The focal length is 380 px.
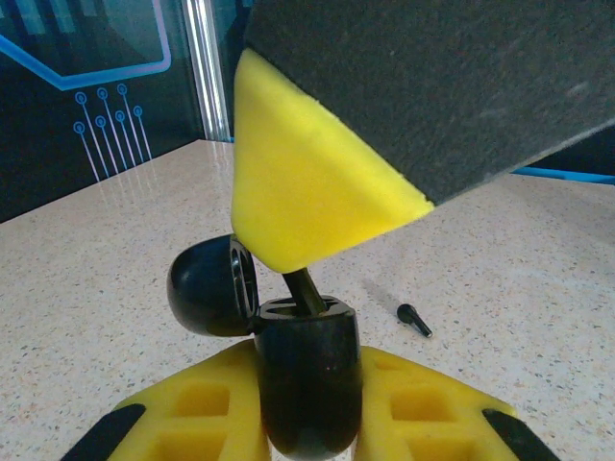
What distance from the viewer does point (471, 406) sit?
6.1 centimetres

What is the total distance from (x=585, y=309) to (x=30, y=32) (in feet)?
2.238

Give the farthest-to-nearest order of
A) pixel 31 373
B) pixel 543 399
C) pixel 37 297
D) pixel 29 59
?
1. pixel 29 59
2. pixel 37 297
3. pixel 31 373
4. pixel 543 399

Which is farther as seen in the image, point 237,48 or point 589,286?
point 237,48

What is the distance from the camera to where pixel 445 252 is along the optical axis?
369 mm

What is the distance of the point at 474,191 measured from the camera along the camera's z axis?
1.598 feet

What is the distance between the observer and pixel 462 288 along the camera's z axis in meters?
0.320

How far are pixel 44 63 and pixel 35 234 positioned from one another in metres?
0.236

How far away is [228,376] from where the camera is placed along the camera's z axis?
0.070 meters

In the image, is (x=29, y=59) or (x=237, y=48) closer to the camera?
(x=29, y=59)

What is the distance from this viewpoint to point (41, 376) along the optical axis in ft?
0.857

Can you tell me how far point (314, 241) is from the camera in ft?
0.203

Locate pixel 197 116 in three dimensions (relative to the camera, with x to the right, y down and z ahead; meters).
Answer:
(-0.225, -0.232, 0.763)

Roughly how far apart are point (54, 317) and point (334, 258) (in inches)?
9.97

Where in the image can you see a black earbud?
[307,289]

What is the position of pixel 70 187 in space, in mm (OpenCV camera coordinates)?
(-355, -63, 555)

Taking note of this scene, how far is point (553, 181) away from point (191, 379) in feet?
1.868

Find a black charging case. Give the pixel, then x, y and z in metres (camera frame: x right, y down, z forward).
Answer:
(307, 380), at (0.000, 0.025, 0.061)

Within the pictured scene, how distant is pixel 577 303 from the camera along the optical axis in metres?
0.297
